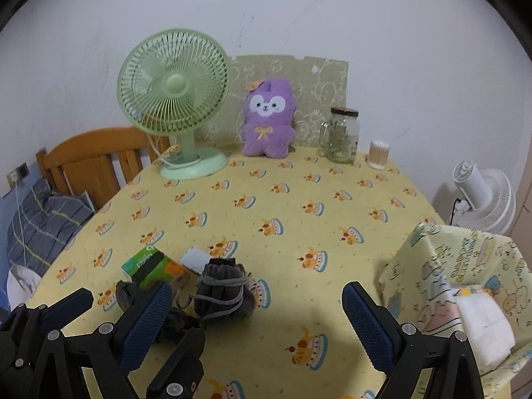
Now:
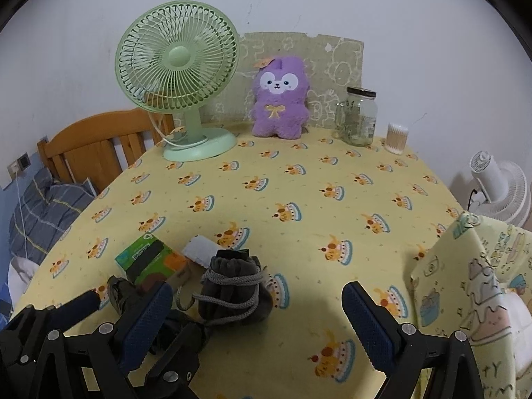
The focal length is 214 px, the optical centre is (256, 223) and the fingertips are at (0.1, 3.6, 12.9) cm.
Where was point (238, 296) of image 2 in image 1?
[227, 295]
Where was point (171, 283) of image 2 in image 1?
[171, 285]
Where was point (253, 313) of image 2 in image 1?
[238, 308]
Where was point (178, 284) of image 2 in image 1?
[177, 287]
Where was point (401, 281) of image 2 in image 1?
[372, 285]
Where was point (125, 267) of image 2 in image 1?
[131, 274]
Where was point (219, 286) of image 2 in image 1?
[211, 287]
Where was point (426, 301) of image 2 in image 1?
[392, 301]
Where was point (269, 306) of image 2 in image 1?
[253, 305]
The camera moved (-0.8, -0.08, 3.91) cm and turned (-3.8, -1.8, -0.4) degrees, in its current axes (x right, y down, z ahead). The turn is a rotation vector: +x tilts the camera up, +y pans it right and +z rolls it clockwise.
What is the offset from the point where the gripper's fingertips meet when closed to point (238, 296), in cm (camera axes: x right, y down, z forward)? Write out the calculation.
Match in image 1: (227, 295)
Lens distortion: small
With the camera's turn undone = (227, 295) rotated by (3.8, 1.8, 0.4) degrees = (234, 279)
Disparity in y = 279 − 296 = -17 px
Pixels from centre = 279 − 223 = 56 px
Depth = (focal length × move down − pixels from centre × move ahead) ÷ disparity = (214 × (-0.08) − 56 × 3.91) ÷ (-17) = (-17.12 − 218.96) ÷ (-17) = -236.08 ÷ (-17) = 13.9 cm
Right of the camera ≈ -1.2 cm
Down from the camera ≈ 4.9 cm
From the fingertips = (right, down, depth) − fingertips = (-1.2, 4.9, 13.9) − (0.1, 3.6, 12.9) = (-1.3, 1.3, 1.0) cm
Is that point where the fingertips would close? maybe
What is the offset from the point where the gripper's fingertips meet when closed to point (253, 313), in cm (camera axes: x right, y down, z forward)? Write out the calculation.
Match in image 1: (238, 308)
Lens distortion: small
With the camera's turn undone = (238, 308) rotated by (3.8, 1.8, 0.4) degrees = (245, 292)
Disparity in y = 292 − 313 = -21 px
Pixels from centre = 292 − 223 = 69 px
Depth = (focal length × move down − pixels from centre × move ahead) ÷ disparity = (214 × (-0.08) − 69 × 3.91) ÷ (-21) = (-17.12 − 269.79) ÷ (-21) = -286.91 ÷ (-21) = 13.7 cm
Right of the camera ≈ -0.3 cm
Down from the camera ≈ 6.1 cm
From the fingertips = (right, down, depth) − fingertips = (-0.3, 6.1, 13.7) − (0.1, 3.6, 12.9) = (-0.4, 2.5, 0.8) cm
Is that point where the fingertips would close? no
